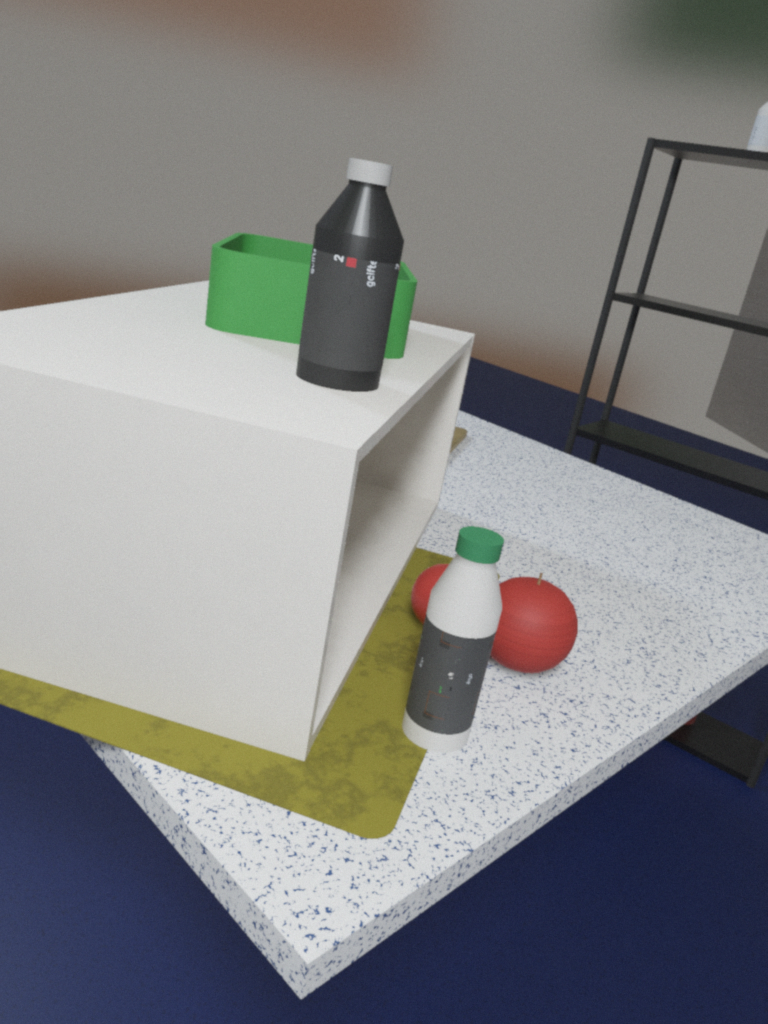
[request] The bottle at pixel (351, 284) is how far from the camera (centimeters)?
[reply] I'd estimate 54.5 cm.
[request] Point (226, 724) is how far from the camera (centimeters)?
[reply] I'd estimate 53.5 cm.
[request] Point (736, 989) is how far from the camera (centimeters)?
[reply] I'd estimate 129.1 cm.
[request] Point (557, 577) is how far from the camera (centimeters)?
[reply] I'd estimate 87.5 cm.
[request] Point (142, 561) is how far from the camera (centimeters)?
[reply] I'd estimate 50.8 cm.
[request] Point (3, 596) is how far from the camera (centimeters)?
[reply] I'd estimate 54.3 cm.
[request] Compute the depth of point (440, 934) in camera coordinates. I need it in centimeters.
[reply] Roughly 129.0 cm from the viewpoint.
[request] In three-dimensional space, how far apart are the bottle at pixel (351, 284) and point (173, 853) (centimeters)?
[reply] Best guess: 112.5 cm.
